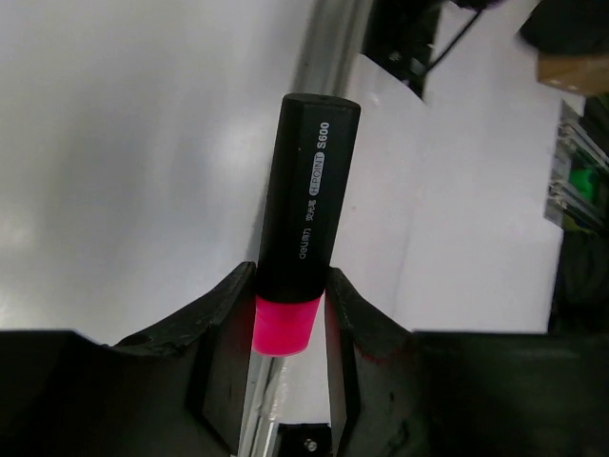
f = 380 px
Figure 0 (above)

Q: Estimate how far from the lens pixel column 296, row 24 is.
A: 377mm
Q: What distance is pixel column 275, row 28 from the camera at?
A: 364mm
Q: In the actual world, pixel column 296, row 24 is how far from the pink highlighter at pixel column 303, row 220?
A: 327mm
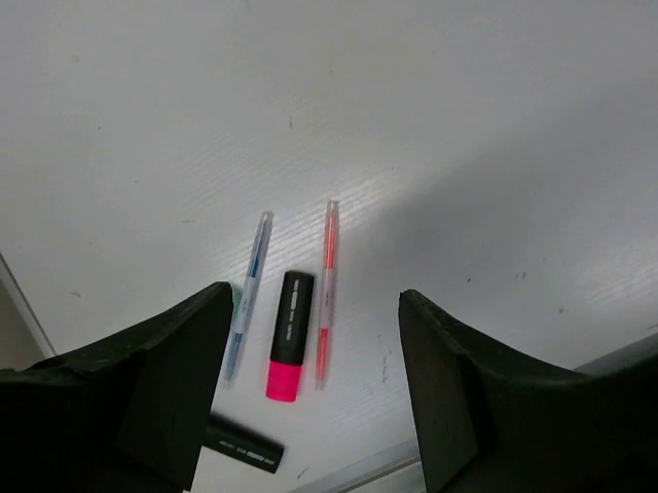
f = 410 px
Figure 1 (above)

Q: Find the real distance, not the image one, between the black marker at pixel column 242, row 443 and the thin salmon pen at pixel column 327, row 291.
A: 147mm
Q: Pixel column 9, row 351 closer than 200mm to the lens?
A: no
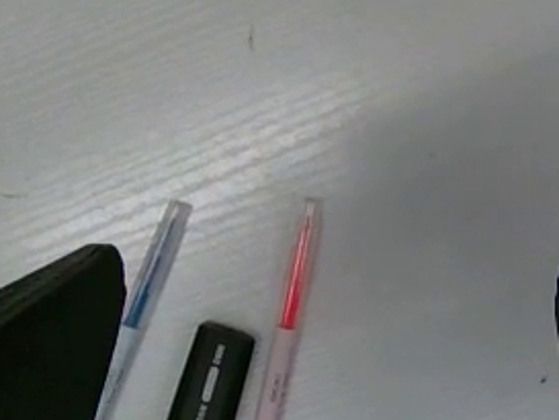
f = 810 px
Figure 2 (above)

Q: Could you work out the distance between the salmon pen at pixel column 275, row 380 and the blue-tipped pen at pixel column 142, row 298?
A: 64mm
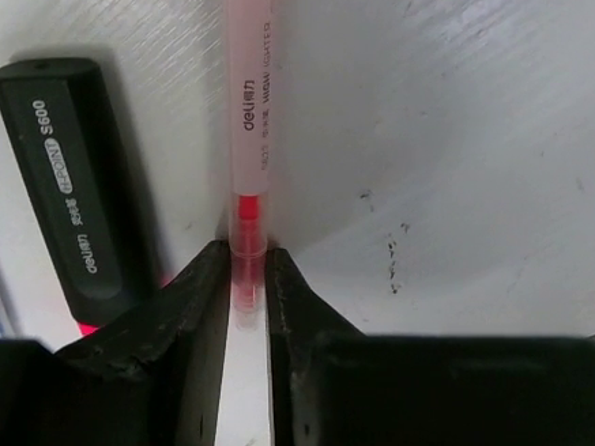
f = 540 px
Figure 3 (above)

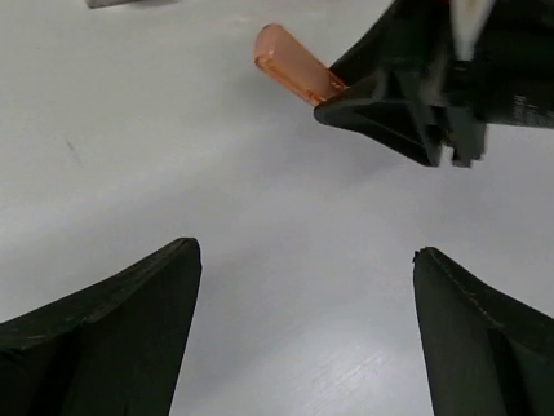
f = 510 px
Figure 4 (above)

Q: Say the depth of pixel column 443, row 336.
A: 108mm
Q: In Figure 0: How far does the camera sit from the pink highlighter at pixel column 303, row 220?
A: 124mm
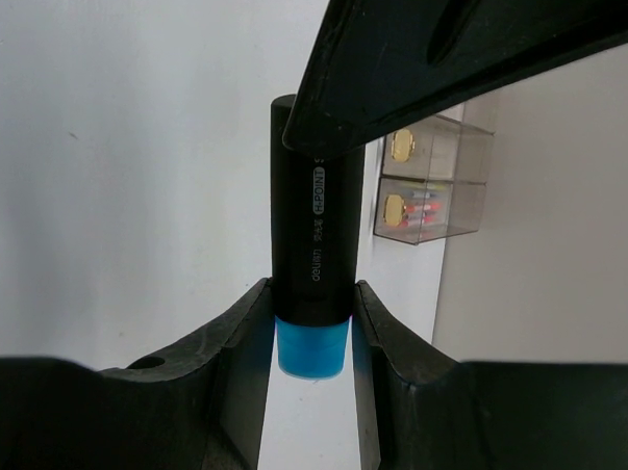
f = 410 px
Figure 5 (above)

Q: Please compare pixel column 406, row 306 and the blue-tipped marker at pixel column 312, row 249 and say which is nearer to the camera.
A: the blue-tipped marker at pixel column 312, row 249
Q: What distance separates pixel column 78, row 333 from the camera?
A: 289mm
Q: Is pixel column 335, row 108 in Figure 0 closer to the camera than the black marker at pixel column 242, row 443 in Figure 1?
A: yes
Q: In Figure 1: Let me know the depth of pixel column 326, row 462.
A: 341mm
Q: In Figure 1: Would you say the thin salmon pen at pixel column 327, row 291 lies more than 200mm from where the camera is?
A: yes
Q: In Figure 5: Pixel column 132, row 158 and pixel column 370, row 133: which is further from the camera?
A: pixel column 132, row 158
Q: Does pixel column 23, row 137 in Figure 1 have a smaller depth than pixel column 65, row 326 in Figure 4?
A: no
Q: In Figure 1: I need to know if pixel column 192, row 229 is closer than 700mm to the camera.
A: yes
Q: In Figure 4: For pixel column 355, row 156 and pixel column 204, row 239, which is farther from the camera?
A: pixel column 355, row 156
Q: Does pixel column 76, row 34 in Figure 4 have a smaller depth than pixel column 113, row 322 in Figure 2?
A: no
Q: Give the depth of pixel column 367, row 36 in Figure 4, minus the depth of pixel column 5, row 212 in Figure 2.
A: -80mm
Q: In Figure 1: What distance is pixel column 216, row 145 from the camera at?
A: 329mm
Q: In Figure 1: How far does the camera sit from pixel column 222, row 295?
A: 141mm
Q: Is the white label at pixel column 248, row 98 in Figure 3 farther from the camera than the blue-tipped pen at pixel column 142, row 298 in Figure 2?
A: no
